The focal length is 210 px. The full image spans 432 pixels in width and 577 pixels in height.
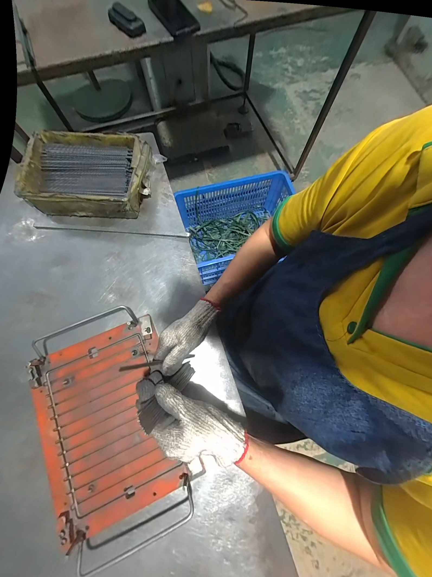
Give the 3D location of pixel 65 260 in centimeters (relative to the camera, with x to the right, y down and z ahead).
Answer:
(-34.5, -6.4, 48.3)

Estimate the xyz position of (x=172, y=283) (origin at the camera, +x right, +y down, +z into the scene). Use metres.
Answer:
(-0.098, -0.012, 0.473)

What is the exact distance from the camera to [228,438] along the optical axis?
0.892 feet

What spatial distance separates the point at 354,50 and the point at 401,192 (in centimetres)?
83.2

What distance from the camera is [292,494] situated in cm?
26.4

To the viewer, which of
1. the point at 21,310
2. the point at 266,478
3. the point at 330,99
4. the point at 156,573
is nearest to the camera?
the point at 266,478

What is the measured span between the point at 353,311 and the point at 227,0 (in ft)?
4.167

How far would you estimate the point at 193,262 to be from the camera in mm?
494

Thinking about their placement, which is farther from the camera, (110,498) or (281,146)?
(281,146)

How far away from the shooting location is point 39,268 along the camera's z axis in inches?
18.88

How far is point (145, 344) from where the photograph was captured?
0.423m

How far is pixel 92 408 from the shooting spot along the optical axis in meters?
0.388

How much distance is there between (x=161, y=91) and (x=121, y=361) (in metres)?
1.751

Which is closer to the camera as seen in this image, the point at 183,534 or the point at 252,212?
the point at 183,534

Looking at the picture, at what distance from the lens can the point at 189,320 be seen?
1.172 feet

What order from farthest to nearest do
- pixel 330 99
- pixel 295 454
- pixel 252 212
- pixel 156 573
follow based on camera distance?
pixel 252 212 → pixel 330 99 → pixel 156 573 → pixel 295 454

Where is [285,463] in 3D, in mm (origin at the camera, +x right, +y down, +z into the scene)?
(92, 233, 280)

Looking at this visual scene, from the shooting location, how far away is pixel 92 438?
1.232 feet

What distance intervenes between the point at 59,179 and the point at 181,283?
390mm

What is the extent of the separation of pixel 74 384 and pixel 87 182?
1.465 ft

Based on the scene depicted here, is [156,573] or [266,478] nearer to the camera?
[266,478]

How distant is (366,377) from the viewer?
19.6 centimetres

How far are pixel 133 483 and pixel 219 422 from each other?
23.1cm
